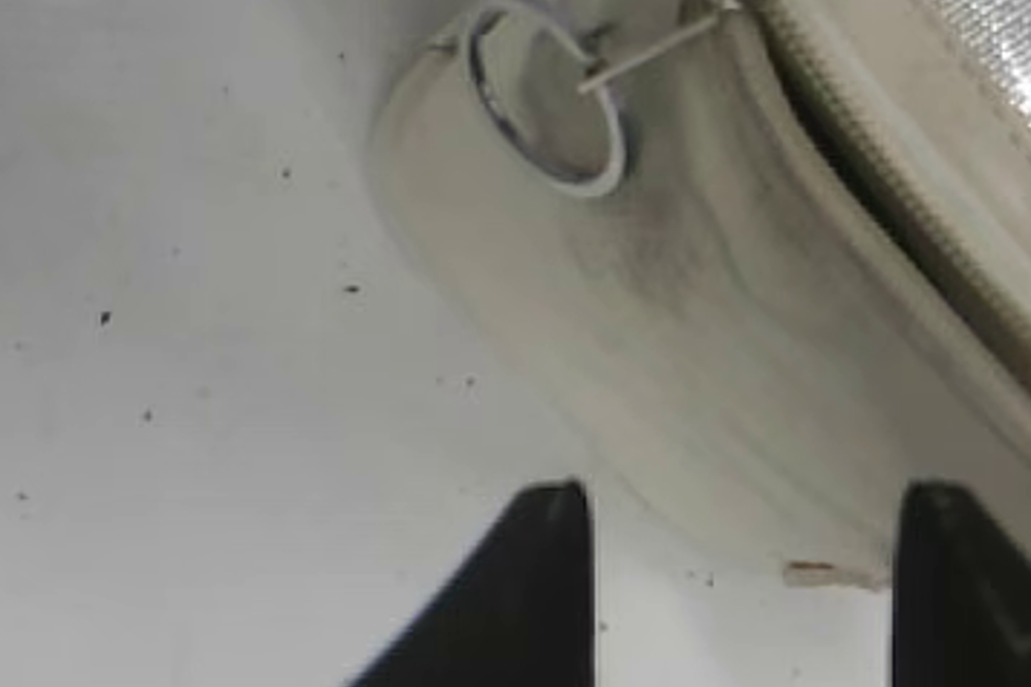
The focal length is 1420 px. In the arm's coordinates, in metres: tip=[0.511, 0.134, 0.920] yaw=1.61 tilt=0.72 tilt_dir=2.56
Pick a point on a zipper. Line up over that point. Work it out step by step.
Zipper: pixel (902, 200)
Going straight down, the gripper lands at: (328, 541)
Offset right in the picture ≈ 0.031 m
Offset up in the picture ≈ 0.042 m
Picture right, in the arm's axes = (cos(yaw), sin(yaw)) = (cos(1.61), sin(1.61)) = (-0.039, 0.999)
Picture up, in the arm's axes = (-sin(yaw), cos(yaw)) = (-0.999, -0.039)
Move = offset right · picture right + offset up · picture up = 0.031 · (-0.039, 0.999) + 0.042 · (-0.999, -0.039) = (-0.043, 0.029) m
Target = tip + move = (0.511, 0.134) + (-0.043, 0.029) = (0.468, 0.163) m
Length of the move = √((-0.043)² + 0.029²) = 0.052 m
Lined up already (within 0.02 m)? 0.052 ≥ 0.02, so no
